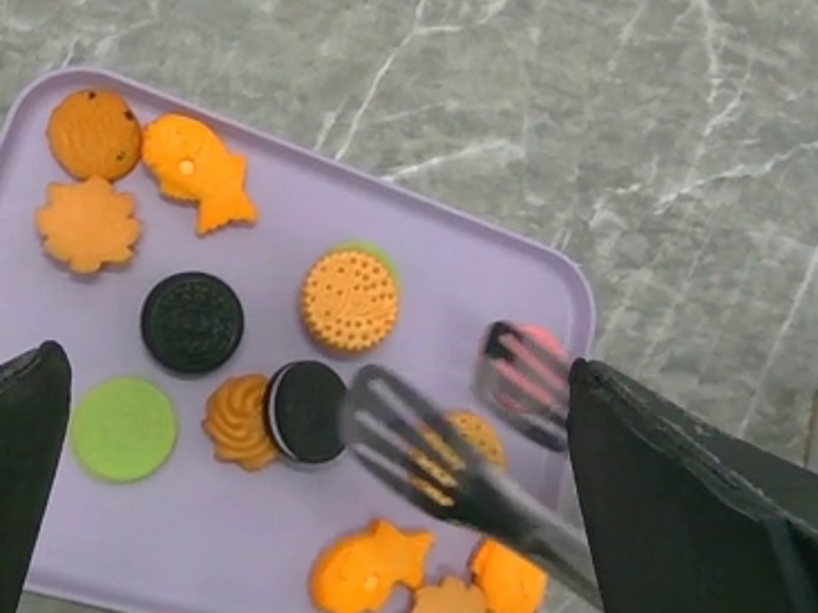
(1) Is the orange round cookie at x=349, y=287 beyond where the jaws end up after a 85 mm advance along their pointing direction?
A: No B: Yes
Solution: B: Yes
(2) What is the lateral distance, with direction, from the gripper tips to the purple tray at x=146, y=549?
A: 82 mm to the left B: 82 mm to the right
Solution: A: 82 mm to the left
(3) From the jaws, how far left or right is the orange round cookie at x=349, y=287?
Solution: 3 mm to the right
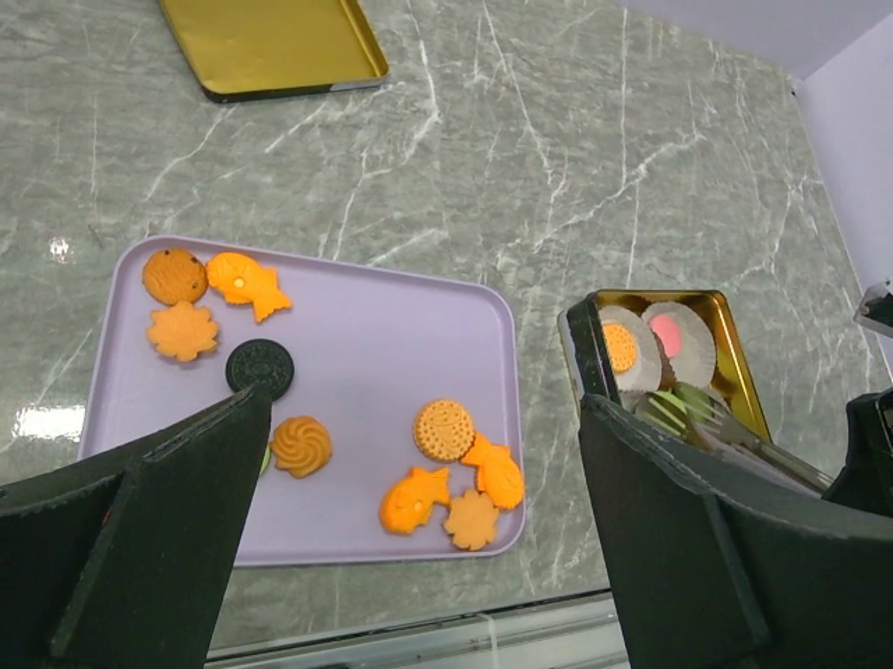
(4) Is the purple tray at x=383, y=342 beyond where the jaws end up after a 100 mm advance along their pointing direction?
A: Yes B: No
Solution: A: Yes
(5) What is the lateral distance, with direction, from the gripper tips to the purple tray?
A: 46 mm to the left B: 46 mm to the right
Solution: A: 46 mm to the left
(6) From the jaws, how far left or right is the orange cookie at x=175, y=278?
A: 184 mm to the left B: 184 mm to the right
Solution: A: 184 mm to the left
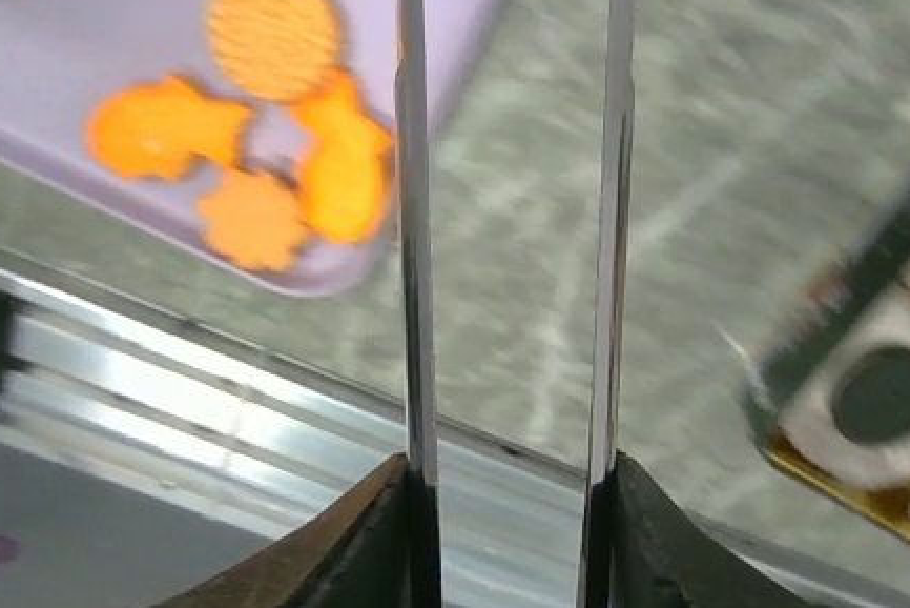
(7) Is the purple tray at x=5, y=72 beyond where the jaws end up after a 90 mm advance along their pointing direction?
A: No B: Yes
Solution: B: Yes
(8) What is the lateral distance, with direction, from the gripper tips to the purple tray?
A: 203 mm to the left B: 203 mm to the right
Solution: A: 203 mm to the left
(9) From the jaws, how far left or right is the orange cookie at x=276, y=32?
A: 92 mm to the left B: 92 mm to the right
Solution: A: 92 mm to the left
